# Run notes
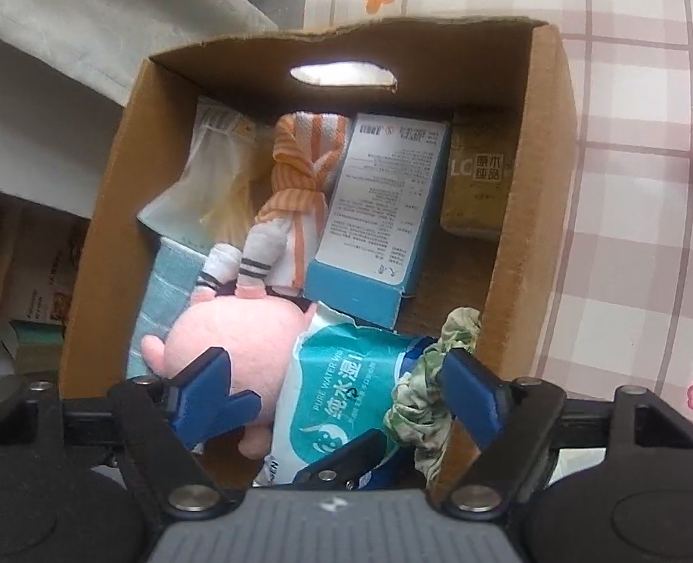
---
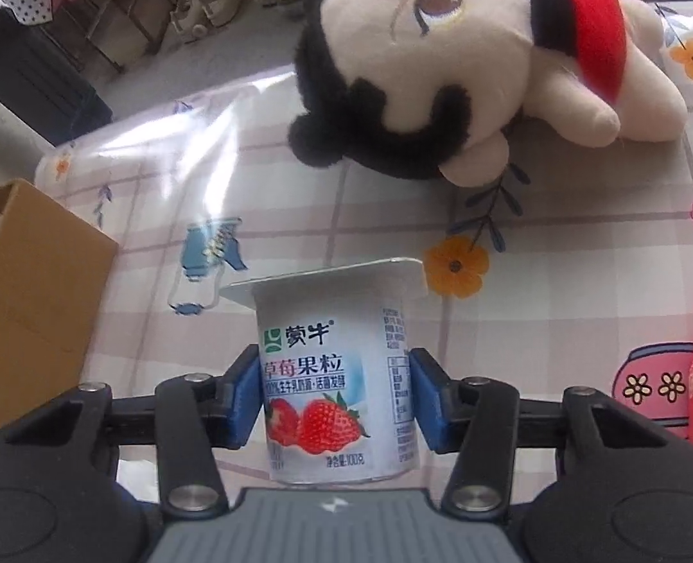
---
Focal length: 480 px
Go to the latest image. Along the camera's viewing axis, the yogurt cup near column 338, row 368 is 5 inches out.
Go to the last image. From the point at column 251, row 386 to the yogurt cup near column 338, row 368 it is 1 inch.
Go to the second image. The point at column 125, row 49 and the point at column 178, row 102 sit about 53 inches from each other.
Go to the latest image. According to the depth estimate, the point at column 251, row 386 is 5 inches from the camera.
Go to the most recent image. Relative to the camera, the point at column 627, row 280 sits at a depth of 8 inches.
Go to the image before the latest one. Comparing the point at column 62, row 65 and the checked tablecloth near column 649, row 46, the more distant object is the point at column 62, row 65.
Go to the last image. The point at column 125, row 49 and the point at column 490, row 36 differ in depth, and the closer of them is the point at column 490, row 36.
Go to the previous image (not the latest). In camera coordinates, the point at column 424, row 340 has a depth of 11 inches.
